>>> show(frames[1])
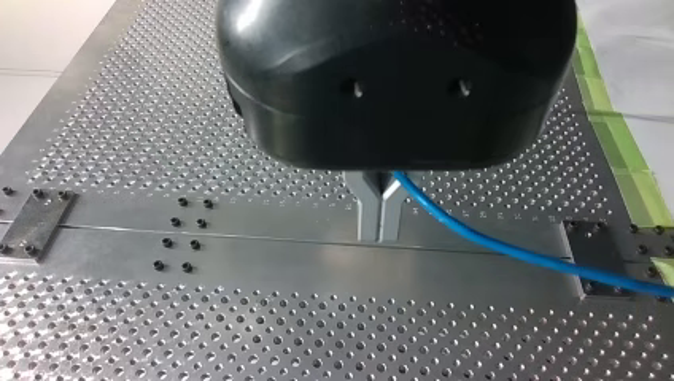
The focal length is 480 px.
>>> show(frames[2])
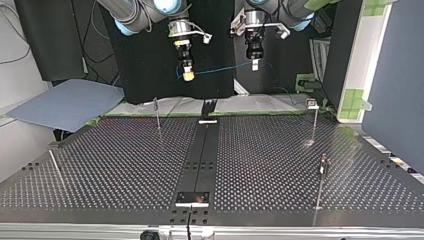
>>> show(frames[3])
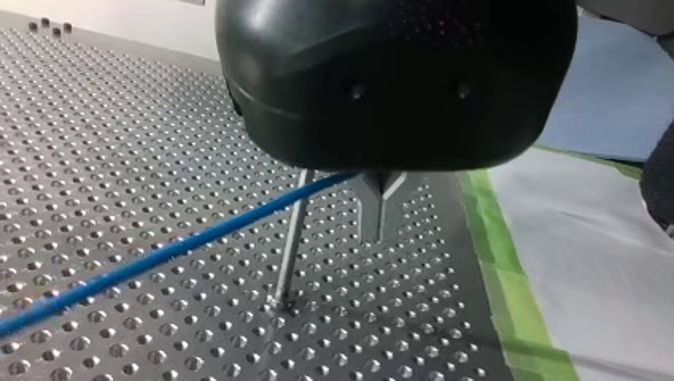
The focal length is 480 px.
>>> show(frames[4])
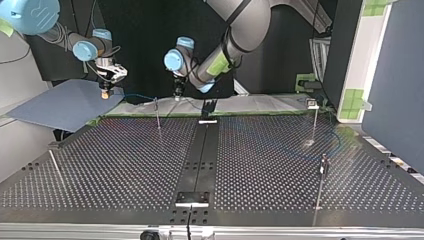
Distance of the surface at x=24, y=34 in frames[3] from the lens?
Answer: 609 millimetres
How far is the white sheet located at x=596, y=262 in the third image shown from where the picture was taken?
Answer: 474 millimetres
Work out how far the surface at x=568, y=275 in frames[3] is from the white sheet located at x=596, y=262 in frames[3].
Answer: 59 millimetres
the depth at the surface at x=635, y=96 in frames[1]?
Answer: 733 millimetres
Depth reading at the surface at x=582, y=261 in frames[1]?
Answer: 528 millimetres
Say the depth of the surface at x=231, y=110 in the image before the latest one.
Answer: 562 millimetres
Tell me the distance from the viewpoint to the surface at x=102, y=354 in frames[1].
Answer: 453 millimetres
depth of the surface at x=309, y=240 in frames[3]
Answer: 382 millimetres
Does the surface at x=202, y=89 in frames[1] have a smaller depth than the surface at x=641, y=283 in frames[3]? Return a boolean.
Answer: false
